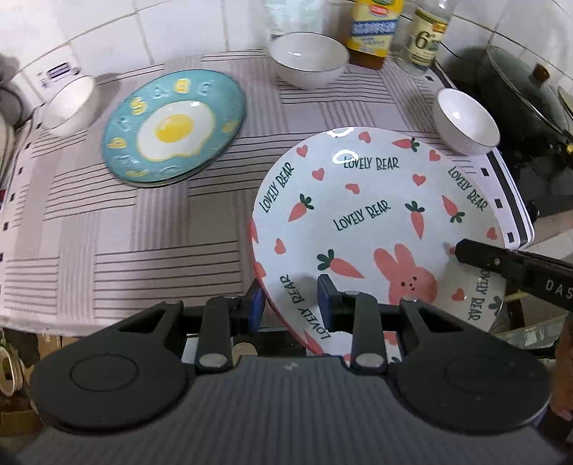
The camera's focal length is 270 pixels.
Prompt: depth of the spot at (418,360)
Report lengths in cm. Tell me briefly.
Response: From where the picture was taken, the spot at (418,360) is about 6 centimetres away.

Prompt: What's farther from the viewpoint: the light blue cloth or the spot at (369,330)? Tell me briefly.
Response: There isn't a light blue cloth in this view.

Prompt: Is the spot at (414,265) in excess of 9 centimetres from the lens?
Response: Yep.

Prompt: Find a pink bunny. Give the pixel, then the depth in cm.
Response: (410,282), 18 centimetres

